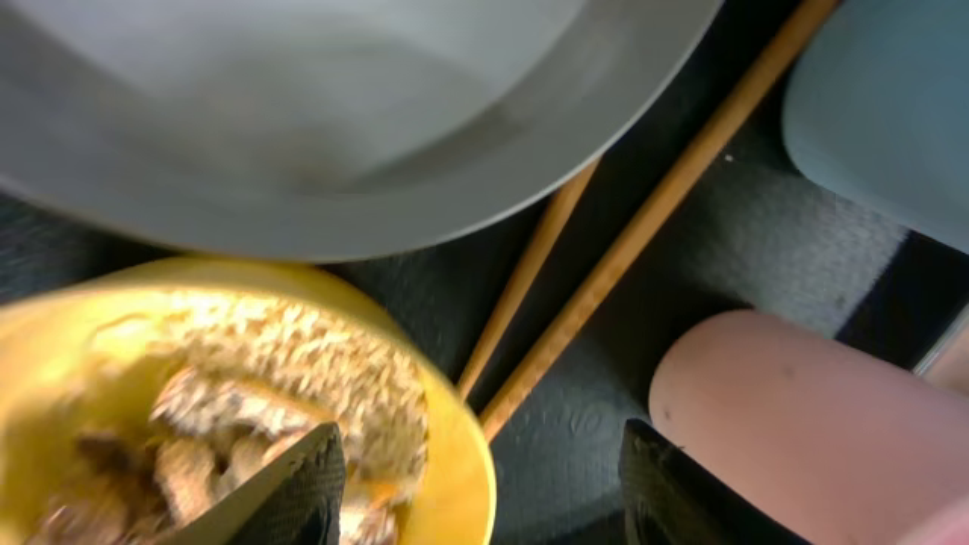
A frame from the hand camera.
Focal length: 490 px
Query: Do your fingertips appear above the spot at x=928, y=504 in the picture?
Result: yes
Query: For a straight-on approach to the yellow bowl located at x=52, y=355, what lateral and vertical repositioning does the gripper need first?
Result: left by 3.1 inches / up by 0.8 inches
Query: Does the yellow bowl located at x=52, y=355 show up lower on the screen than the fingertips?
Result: no
